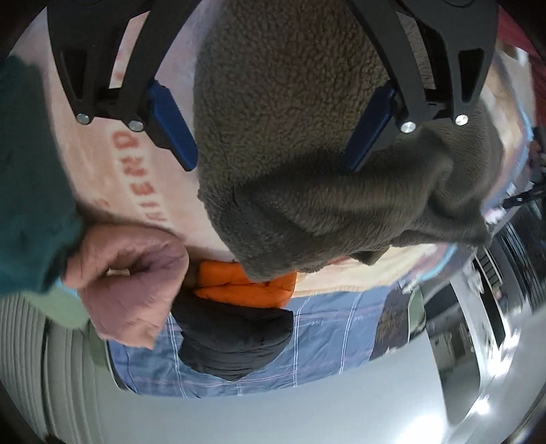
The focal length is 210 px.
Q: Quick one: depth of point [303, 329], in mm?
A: Roughly 970 millimeters
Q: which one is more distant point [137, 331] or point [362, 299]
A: Point [362, 299]
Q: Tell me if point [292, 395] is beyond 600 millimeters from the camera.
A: Yes
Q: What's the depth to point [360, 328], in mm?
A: Roughly 1038 millimeters
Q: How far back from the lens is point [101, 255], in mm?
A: Roughly 203 millimeters
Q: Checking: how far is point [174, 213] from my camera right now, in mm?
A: Roughly 255 millimeters
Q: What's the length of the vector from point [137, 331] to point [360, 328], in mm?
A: Roughly 1162 millimeters
